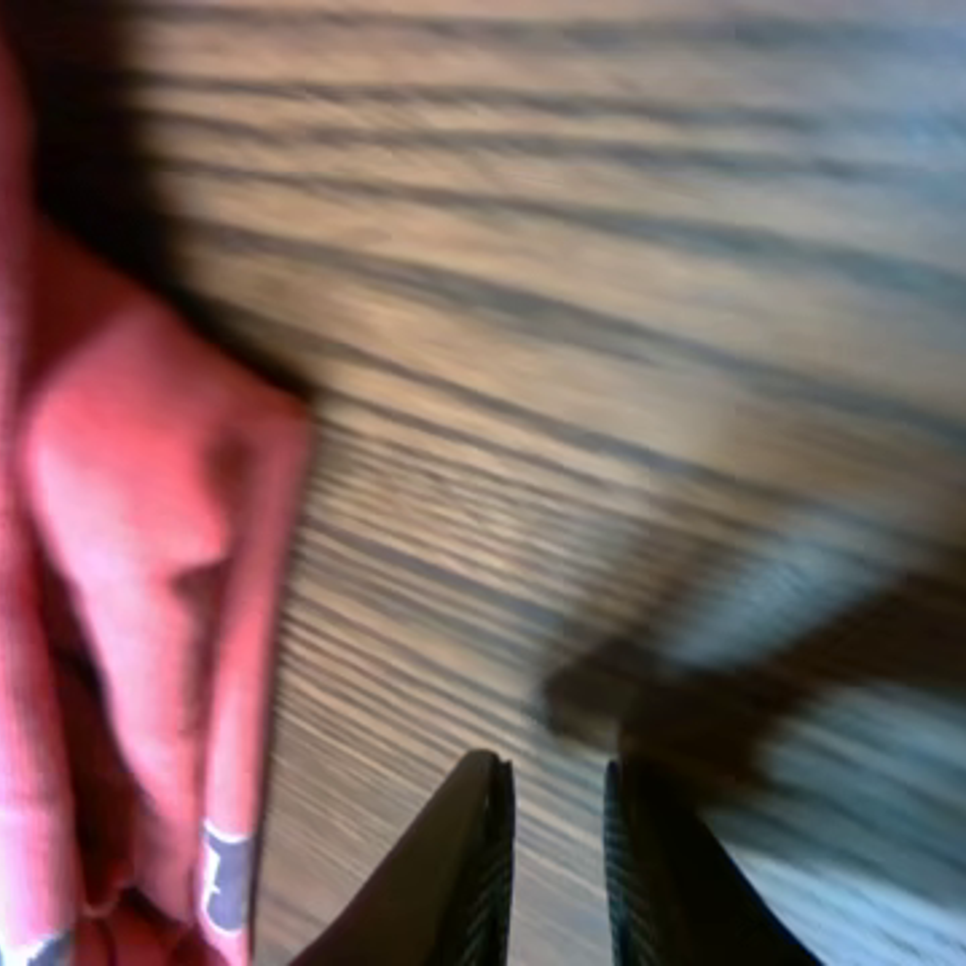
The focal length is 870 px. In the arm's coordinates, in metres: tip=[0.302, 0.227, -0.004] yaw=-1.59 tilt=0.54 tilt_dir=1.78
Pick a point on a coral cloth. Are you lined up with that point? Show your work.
Coral cloth: pixel (6, 468)
Spot straight below the gripper: (587, 754)
Offset right in the image: about -0.060 m
Offset up in the image: about 0.032 m
Image right, in the arm's axes = (cos(yaw), sin(yaw)) = (cos(-1.59), sin(-1.59)) = (-0.019, -1.000)
Image up, in the arm's axes = (-sin(yaw), cos(yaw)) = (1.000, -0.019)
Move = offset right * image right + offset up * image up = -0.060 * (-0.019, -1.000) + 0.032 * (1.000, -0.019) = (0.033, 0.059) m
Target = tip + move = (0.302, 0.227) + (0.033, 0.059) = (0.335, 0.286) m
Length of the move = sqrt(0.033^2 + 0.059^2) = 0.068 m
Lined up (within 0.02 m)? 0.068 >= 0.02, so no
